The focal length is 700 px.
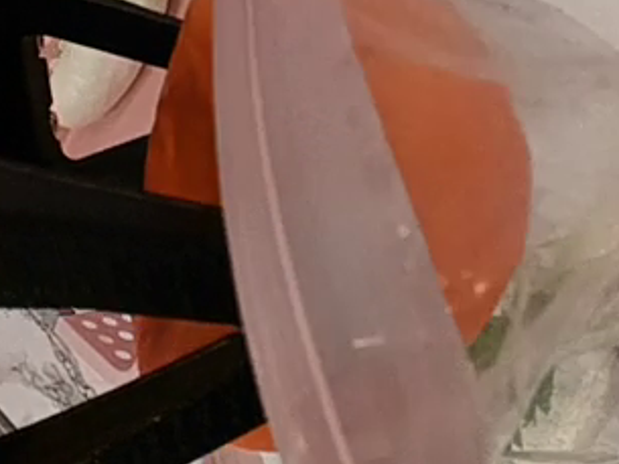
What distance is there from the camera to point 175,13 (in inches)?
17.46

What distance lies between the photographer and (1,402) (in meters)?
0.527

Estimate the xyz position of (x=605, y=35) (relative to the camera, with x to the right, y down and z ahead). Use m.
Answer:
(0.146, -0.095, 0.315)

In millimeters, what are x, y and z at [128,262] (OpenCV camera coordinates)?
(-18, 3, 69)

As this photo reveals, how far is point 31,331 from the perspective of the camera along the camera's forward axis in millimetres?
508

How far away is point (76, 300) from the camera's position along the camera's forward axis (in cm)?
6.8

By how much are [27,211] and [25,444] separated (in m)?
0.037

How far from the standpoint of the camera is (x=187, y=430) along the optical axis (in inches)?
3.26

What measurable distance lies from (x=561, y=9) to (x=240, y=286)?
0.309m

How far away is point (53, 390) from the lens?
0.494 m

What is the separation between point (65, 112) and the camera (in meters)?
0.434

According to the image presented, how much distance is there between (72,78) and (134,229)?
1.287 feet

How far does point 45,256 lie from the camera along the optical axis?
0.211ft

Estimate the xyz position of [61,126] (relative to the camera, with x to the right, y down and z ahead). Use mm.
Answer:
(-179, -71, 480)

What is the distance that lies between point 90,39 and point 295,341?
0.303ft

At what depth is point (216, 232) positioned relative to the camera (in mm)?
74

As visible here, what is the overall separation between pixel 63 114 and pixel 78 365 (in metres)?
0.177

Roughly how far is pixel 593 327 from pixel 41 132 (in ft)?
0.737
